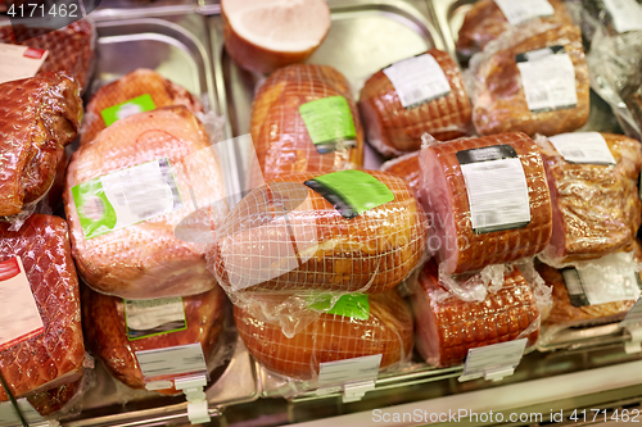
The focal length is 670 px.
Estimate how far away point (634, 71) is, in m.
0.833
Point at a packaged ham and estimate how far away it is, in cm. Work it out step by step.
Location: (144, 205)
Edge pixels: (129, 298), (162, 108)
Size in the image = sqrt((162 - 129)^2 + (298 - 108)^2) = 193 px
Actual size ≈ 17.8 cm
Depth = focal length * actual size / size in the image = 670 * 17.8 / 193 = 61.8 cm
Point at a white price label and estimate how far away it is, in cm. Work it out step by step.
Location: (417, 80)
Edge pixels: (384, 73), (450, 85)
Size in the image = sqrt((450 - 384)^2 + (85 - 73)^2) = 67 px
Actual size ≈ 7.5 cm
Depth = focal length * actual size / size in the image = 670 * 7.5 / 67 = 75.0 cm
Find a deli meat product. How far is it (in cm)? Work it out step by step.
Location: (321, 235)
Edge pixels: (208, 253), (426, 222)
Size in the image = sqrt((426 - 208)^2 + (253 - 222)^2) = 220 px
Actual size ≈ 19.0 cm
Depth = focal length * actual size / size in the image = 670 * 19.0 / 220 = 57.9 cm
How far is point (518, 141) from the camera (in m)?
0.643
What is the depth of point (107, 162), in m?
0.628
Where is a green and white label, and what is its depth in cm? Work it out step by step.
Location: (126, 198)
Edge pixels: (78, 213), (175, 181)
Size in the image = sqrt((175 - 78)^2 + (213 - 181)^2) = 102 px
Actual size ≈ 9.3 cm
Depth = focal length * actual size / size in the image = 670 * 9.3 / 102 = 61.1 cm
